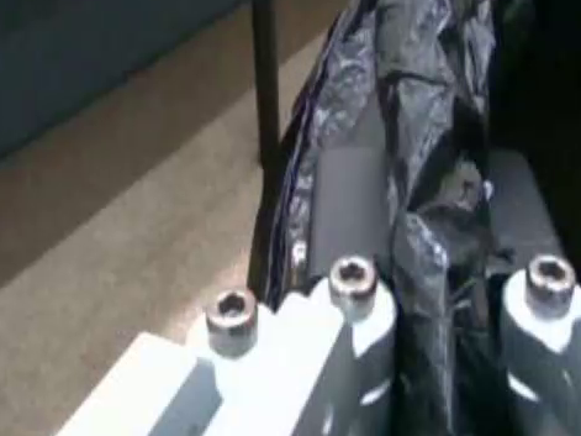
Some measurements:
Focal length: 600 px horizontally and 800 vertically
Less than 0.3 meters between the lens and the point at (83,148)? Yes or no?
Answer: No.
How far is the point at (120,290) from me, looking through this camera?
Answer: The camera is separated from the point at (120,290) by 0.613 meters.
